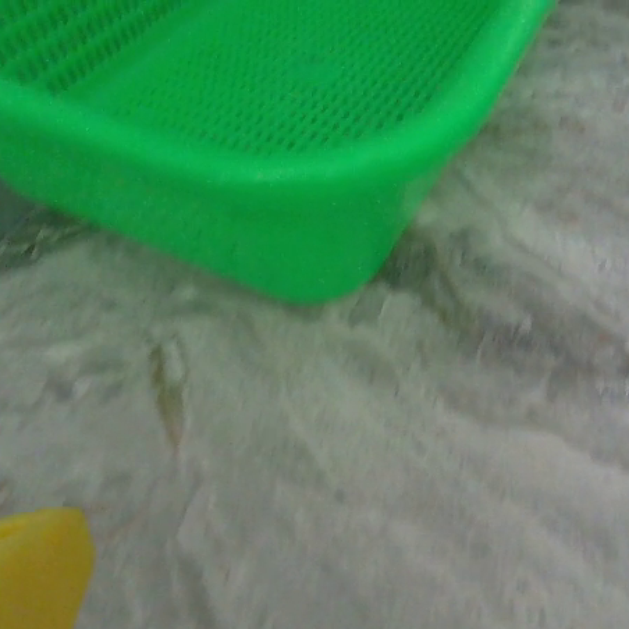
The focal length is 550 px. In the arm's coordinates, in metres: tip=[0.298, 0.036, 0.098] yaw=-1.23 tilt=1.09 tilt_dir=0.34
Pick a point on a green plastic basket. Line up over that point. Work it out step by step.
Green plastic basket: at (265, 139)
Going straight down, the gripper lands at: (362, 623)
Error right in the image ~ -0.048 m
Error up in the image ~ 0.214 m
Image right, in the arm's axes = (cos(yaw), sin(yaw)) = (cos(-1.23), sin(-1.23)) = (0.334, -0.942)
Image up, in the arm's axes = (-sin(yaw), cos(yaw)) = (0.942, 0.334)
Move = error right * image right + error up * image up = -0.048 * (0.334, -0.942) + 0.214 * (0.942, 0.334) = (0.186, 0.117) m
Target = tip + move = (0.298, 0.036) + (0.186, 0.117) = (0.484, 0.153) m
Length of the move = sqrt(0.186**2 + 0.117**2) = 0.220 m
Lined up before the move (within 0.02 m)? 0.220 >= 0.02, so no
